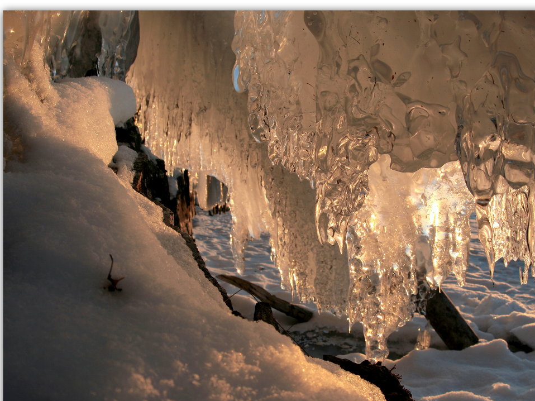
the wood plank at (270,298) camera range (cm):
251
